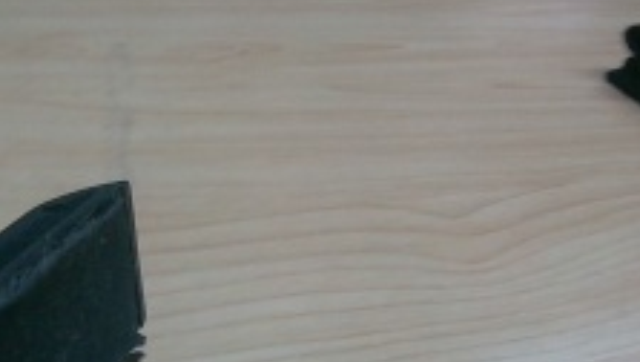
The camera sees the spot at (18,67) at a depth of 31cm.
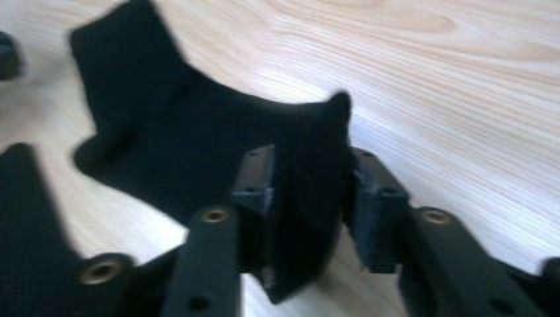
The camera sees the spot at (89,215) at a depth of 16cm.
